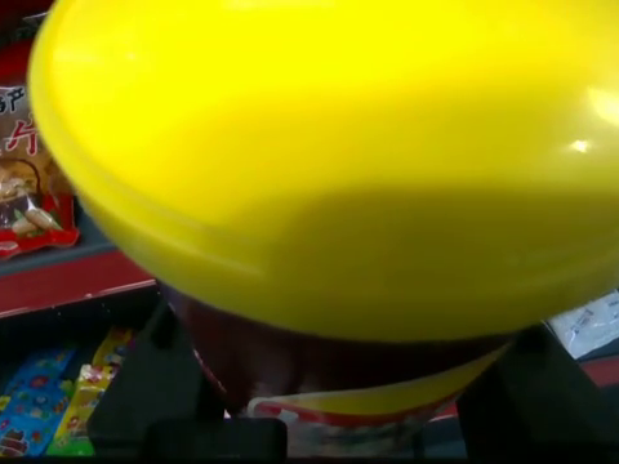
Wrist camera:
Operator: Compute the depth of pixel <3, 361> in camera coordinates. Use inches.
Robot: 33.0 inches from the camera.
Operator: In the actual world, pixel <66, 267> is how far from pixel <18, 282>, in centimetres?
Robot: I get 5.6 centimetres.
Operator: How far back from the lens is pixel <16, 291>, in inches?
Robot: Estimated at 16.5 inches.
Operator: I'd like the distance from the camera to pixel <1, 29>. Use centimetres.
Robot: It's about 52.2 centimetres away.
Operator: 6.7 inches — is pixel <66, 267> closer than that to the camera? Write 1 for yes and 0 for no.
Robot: 0
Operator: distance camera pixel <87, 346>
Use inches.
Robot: I'd estimate 32.8 inches.
